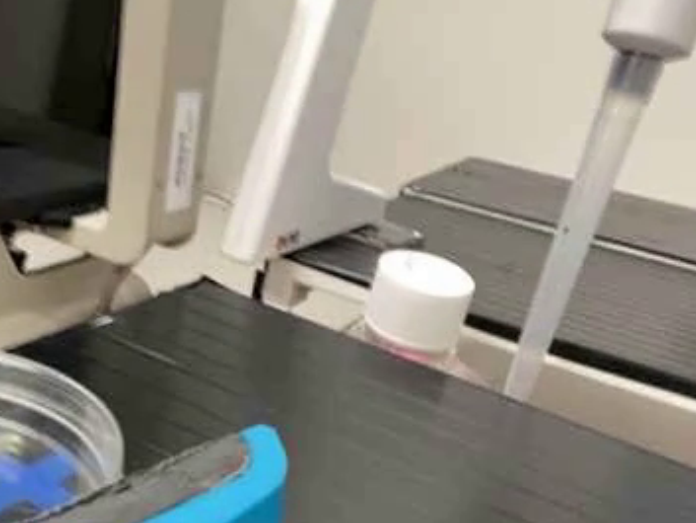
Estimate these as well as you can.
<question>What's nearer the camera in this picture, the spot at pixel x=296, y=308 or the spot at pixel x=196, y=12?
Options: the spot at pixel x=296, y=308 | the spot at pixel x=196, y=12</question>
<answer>the spot at pixel x=196, y=12</answer>
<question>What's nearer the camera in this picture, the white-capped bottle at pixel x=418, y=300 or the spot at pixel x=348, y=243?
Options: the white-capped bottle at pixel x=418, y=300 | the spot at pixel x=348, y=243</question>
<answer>the white-capped bottle at pixel x=418, y=300</answer>
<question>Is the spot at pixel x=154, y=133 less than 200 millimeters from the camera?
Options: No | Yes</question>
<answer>No</answer>
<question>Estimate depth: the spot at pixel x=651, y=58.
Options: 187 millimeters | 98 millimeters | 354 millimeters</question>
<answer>354 millimeters</answer>
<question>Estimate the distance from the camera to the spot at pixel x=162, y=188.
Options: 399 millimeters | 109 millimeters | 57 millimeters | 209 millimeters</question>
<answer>399 millimeters</answer>
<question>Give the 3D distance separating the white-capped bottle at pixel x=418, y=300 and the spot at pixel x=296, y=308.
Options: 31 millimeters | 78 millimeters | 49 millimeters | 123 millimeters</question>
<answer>123 millimeters</answer>
